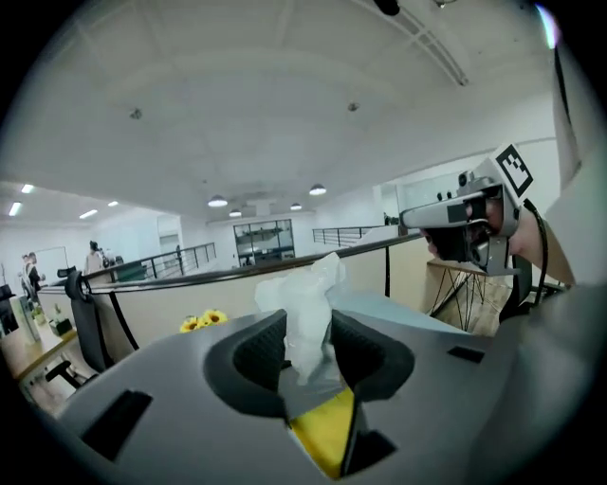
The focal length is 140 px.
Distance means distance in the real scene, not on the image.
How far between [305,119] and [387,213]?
4366mm

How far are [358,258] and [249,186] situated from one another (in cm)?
593.6

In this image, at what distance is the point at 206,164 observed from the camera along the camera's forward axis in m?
3.425

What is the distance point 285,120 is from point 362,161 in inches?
96.95

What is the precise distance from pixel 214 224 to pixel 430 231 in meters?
8.339

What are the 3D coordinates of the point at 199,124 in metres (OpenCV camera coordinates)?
(-2.182, -2.394, 2.042)

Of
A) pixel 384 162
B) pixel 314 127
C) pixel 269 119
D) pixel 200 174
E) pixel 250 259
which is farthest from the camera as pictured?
pixel 250 259

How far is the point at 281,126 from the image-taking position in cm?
274.8

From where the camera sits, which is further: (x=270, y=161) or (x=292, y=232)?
(x=292, y=232)

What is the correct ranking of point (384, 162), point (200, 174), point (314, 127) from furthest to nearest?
1. point (200, 174)
2. point (384, 162)
3. point (314, 127)

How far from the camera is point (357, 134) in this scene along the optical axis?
3.133m

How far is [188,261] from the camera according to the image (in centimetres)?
443.0

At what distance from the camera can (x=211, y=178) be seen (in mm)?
4240

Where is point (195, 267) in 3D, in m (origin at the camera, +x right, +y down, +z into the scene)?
(-4.349, 1.067, 4.804)

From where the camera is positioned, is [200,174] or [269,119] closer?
[269,119]

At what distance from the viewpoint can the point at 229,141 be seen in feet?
9.444

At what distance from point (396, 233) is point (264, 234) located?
624.0 cm

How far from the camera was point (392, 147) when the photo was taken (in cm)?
280.3

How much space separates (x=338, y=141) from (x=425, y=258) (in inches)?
147.15

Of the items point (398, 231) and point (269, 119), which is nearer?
point (269, 119)

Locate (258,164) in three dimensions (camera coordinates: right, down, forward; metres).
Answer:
(-1.537, -2.482, 4.195)

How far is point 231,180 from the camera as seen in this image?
476.1 centimetres

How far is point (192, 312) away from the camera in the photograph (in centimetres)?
58.8
